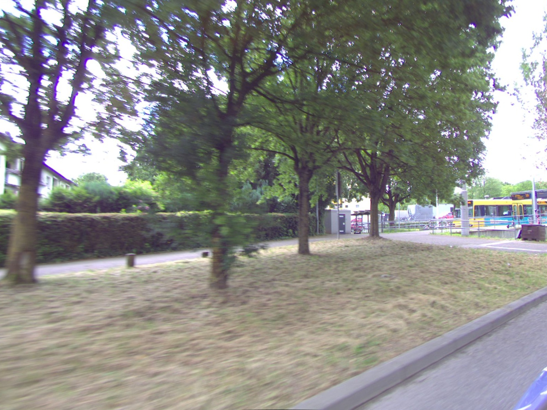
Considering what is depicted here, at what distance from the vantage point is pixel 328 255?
9.34m

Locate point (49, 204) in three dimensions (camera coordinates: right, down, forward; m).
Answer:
(-8.24, -0.03, 12.69)

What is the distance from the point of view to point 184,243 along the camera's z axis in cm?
550

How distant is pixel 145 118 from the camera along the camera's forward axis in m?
4.18

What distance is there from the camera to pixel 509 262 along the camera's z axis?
8.19m

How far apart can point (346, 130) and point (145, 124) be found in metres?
3.46

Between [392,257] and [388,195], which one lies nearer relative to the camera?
[392,257]

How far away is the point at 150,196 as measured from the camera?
15.7 feet

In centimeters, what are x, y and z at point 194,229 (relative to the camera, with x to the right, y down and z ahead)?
(-123, 36, 530)

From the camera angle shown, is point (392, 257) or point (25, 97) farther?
point (392, 257)

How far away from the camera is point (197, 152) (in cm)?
499

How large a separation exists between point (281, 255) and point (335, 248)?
7.88 ft

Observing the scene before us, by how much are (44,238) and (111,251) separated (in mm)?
2046

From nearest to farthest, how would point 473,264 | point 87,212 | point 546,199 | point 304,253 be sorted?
point 473,264 < point 304,253 < point 87,212 < point 546,199

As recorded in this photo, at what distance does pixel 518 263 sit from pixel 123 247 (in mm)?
12256

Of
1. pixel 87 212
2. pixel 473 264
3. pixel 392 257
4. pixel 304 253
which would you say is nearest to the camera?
pixel 473 264

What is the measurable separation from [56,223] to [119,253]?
85.3 inches

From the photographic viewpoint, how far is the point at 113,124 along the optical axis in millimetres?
8709

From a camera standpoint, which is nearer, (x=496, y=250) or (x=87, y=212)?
(x=496, y=250)

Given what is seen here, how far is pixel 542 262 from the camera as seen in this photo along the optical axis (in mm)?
8017

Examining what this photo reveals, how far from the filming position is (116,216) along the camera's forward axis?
12.4 m

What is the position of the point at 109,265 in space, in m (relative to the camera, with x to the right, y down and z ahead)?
(-4.66, 1.65, 9.79)

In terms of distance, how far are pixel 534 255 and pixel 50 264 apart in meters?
14.7
